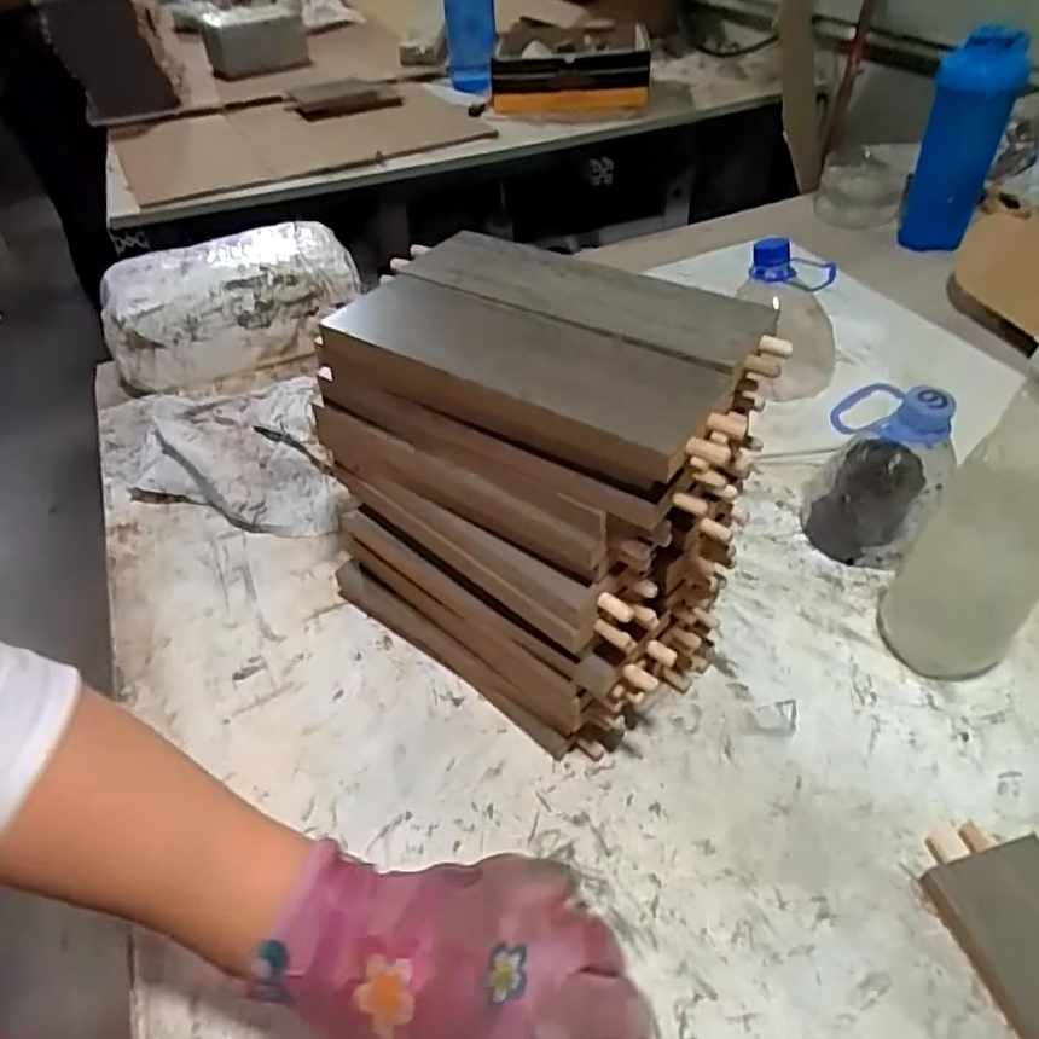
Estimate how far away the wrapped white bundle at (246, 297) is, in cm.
79.3
